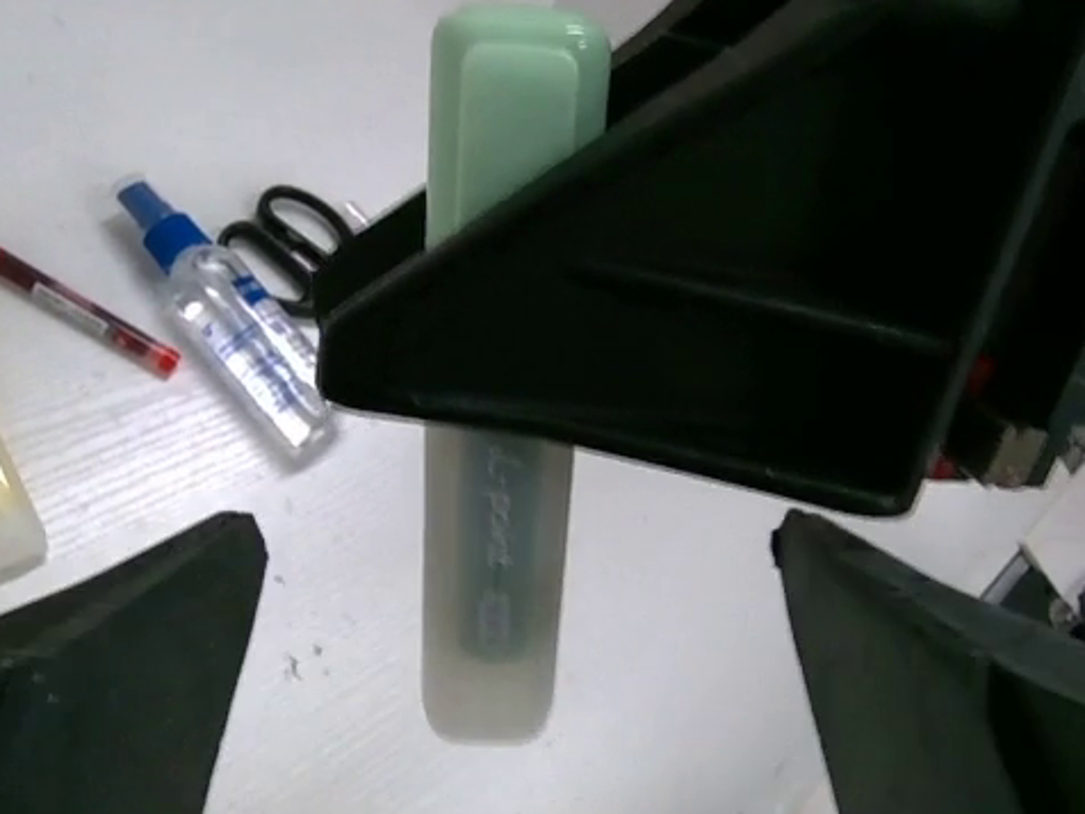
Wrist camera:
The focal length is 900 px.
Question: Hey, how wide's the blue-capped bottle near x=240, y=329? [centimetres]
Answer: 3.7 centimetres

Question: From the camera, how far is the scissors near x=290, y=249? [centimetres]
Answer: 40.1 centimetres

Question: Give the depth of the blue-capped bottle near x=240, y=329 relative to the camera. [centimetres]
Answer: 35.6 centimetres

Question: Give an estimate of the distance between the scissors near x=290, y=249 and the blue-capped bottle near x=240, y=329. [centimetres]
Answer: 6.1 centimetres

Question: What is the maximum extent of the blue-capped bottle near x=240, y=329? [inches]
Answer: 5.2 inches

